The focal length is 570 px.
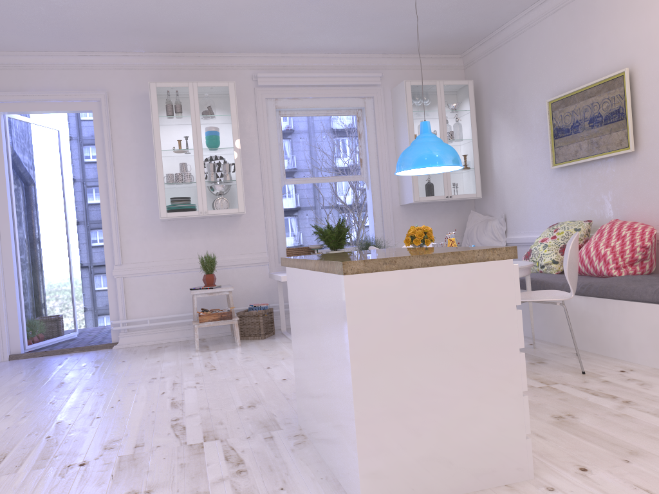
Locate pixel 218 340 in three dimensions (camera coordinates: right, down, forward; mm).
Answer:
(-1099, 927, 5652)

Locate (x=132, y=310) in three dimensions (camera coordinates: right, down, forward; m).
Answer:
(-1.98, 0.64, 5.75)

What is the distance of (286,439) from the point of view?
267 cm

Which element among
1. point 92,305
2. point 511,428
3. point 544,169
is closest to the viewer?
point 511,428

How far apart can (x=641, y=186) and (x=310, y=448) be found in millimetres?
3322

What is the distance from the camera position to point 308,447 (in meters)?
2.55

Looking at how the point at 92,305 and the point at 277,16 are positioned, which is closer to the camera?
the point at 277,16

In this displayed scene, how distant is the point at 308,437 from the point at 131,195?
3.89 metres

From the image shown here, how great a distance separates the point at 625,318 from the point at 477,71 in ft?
12.3

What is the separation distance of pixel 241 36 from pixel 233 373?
326cm

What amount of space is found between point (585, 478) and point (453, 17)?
456 cm

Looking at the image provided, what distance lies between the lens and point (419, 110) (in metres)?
6.14

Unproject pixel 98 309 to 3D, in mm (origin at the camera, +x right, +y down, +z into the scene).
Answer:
(-3554, 966, 8791)

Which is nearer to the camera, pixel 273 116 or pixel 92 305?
pixel 273 116

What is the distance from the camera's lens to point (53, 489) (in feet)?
7.54

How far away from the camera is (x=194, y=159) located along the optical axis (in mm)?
5530

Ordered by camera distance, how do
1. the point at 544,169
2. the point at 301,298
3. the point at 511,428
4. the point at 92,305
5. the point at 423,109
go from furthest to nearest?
the point at 92,305, the point at 423,109, the point at 544,169, the point at 301,298, the point at 511,428

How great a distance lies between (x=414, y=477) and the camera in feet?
6.35

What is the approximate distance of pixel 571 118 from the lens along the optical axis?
4.91 meters

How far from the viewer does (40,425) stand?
3.21 meters

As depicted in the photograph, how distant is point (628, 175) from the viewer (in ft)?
14.6

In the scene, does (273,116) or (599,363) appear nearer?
(599,363)

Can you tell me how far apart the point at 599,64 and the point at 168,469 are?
14.3 feet
